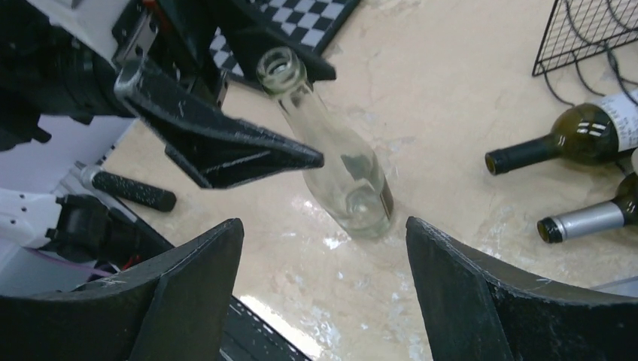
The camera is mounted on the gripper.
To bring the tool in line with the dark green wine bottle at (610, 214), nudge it right.
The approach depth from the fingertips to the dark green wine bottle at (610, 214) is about 0.117 meters.
